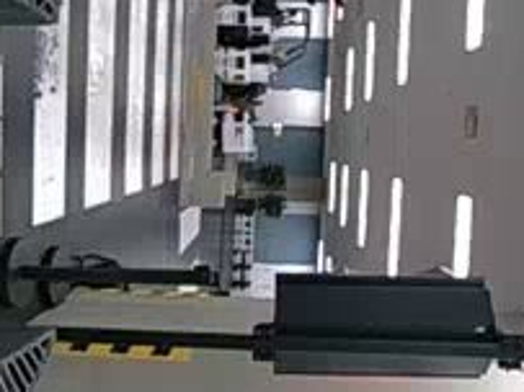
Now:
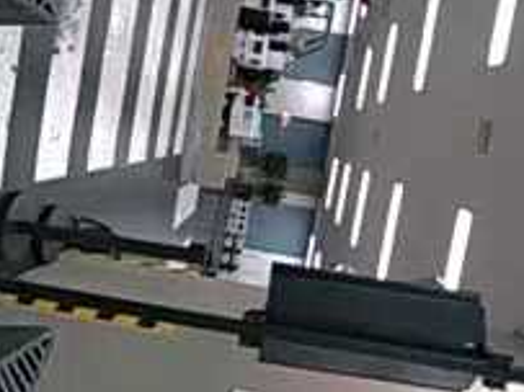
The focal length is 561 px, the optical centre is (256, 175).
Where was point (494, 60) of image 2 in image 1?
[472, 44]
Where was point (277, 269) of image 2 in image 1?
[281, 280]
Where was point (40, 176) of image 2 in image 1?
[38, 219]
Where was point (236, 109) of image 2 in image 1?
[226, 127]
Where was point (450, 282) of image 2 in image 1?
[459, 270]
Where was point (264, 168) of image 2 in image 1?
[262, 181]
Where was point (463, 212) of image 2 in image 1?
[462, 199]
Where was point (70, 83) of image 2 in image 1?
[57, 124]
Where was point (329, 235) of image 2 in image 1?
[336, 239]
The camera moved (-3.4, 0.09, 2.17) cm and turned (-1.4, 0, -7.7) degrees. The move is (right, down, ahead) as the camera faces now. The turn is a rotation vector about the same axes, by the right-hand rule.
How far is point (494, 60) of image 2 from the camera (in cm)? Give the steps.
In image 1: (472, 44)
Lens distortion: small
Without the rotation = (472, 44) rotated by (1.4, 0, 7.7) degrees = (490, 60)
Disparity in x = 490 − 494 = -4 px, too small to triangulate
Depth ≈ 438.2 cm
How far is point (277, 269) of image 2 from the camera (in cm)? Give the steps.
In image 1: (281, 280)
Lens distortion: small
Without the rotation = (281, 280) rotated by (1.4, 0, 7.7) degrees = (268, 268)
Disparity in x = 268 − 277 = -9 px, too small to triangulate
Depth ≈ 185.7 cm
